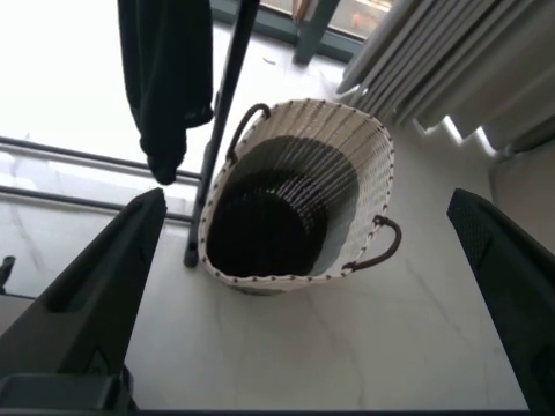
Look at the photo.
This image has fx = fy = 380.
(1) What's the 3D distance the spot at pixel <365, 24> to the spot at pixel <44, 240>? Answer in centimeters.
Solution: 147.4 cm.
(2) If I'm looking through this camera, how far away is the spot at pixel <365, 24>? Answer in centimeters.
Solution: 159.4 cm.
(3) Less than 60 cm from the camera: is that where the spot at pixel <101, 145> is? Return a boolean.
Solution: False
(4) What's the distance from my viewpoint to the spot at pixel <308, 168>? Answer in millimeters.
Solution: 1138 mm.
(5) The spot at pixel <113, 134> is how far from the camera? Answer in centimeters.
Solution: 121.4 cm.
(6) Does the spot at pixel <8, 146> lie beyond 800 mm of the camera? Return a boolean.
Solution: True
